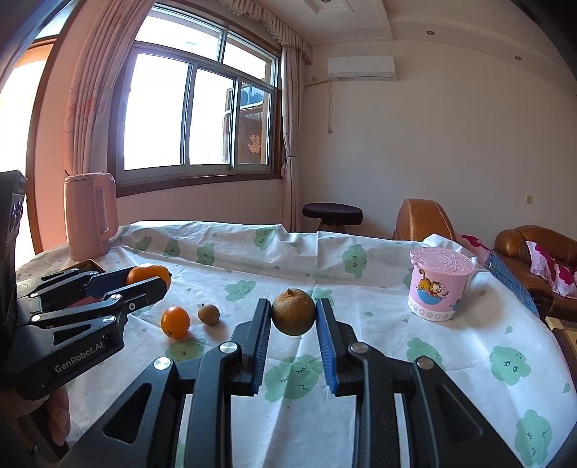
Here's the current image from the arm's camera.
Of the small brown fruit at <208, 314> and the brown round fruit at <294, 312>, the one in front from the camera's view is the brown round fruit.
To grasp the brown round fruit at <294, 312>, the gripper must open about one inch.
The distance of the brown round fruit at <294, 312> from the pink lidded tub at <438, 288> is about nine inches.
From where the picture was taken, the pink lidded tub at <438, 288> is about nine inches away.
